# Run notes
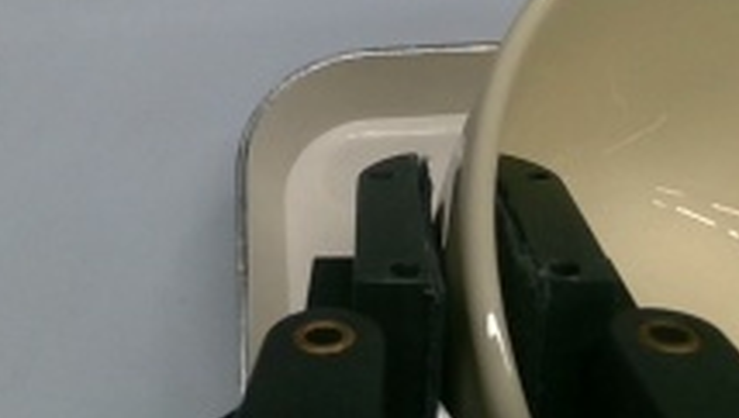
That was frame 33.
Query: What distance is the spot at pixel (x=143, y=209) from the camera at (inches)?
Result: 6.7
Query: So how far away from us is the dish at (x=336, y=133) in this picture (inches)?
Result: 7.1
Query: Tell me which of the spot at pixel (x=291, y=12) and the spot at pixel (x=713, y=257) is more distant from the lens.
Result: spot at pixel (x=291, y=12)
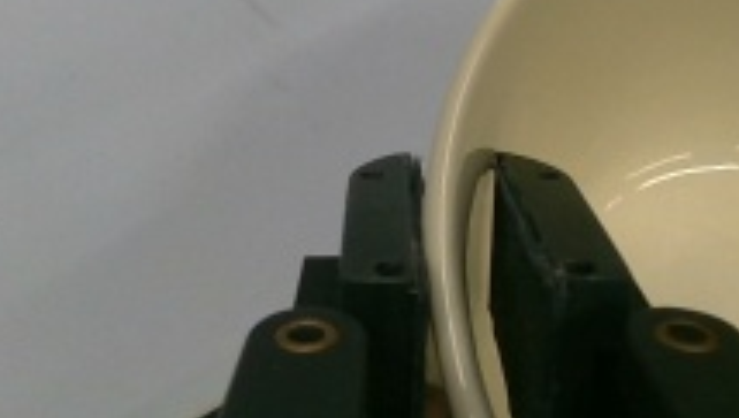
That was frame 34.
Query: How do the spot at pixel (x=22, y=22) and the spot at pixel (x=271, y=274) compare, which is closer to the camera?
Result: spot at pixel (x=271, y=274)
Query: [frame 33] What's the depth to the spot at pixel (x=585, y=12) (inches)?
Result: 4.3
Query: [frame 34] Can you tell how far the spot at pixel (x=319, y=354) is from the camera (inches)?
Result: 2.6
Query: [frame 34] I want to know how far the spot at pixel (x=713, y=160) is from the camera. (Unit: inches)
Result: 5.0
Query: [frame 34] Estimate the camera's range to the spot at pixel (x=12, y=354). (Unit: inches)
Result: 5.6
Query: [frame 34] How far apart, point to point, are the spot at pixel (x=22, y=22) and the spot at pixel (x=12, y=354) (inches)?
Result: 3.2
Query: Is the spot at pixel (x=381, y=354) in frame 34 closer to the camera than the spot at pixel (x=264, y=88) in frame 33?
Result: yes
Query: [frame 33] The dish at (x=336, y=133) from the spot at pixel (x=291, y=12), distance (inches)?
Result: 1.6
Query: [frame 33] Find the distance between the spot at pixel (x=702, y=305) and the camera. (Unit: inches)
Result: 5.7
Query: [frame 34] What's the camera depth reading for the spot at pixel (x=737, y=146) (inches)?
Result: 5.0
